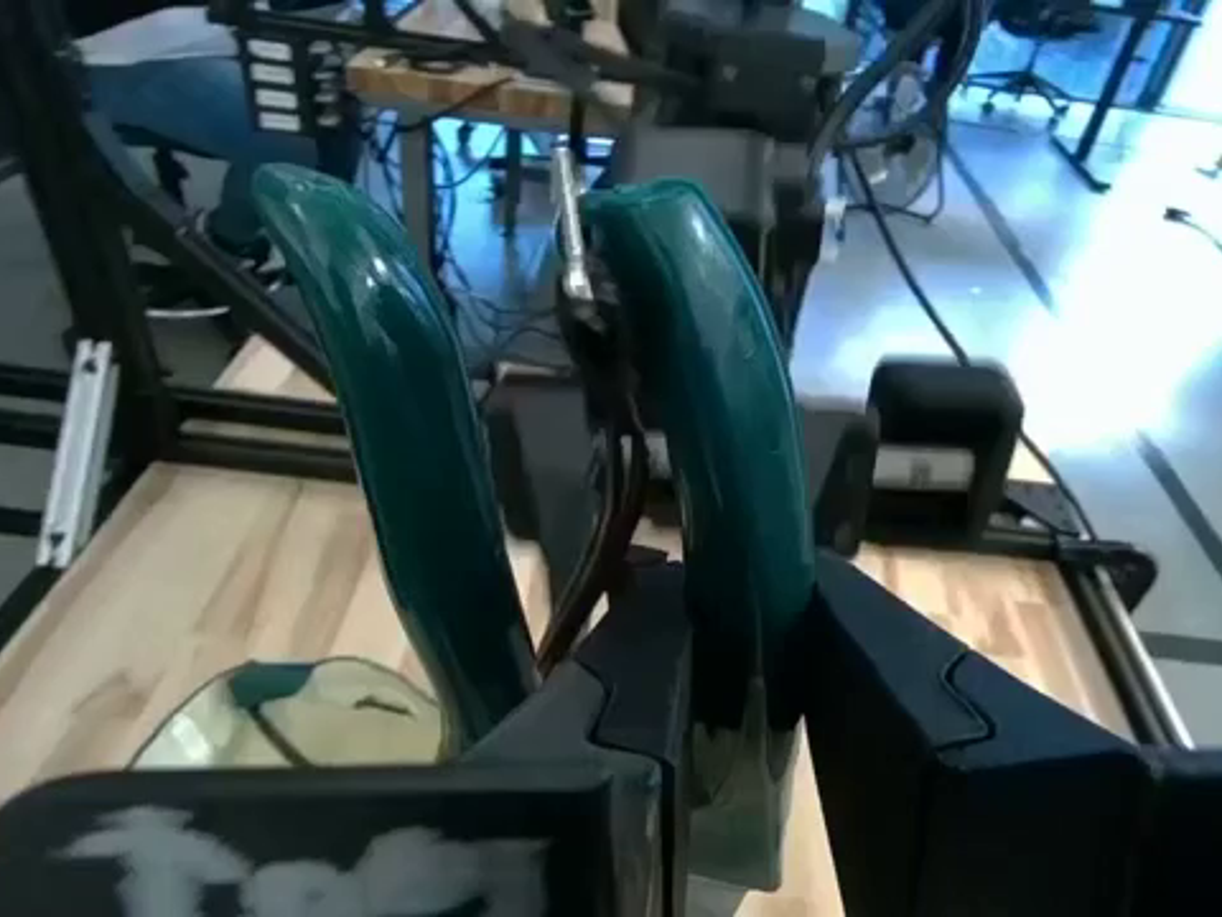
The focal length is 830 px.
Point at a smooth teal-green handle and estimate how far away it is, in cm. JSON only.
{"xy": [372, 301], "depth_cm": 7.7}
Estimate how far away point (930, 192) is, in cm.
360.7
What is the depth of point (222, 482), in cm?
61.9
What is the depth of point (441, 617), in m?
0.088
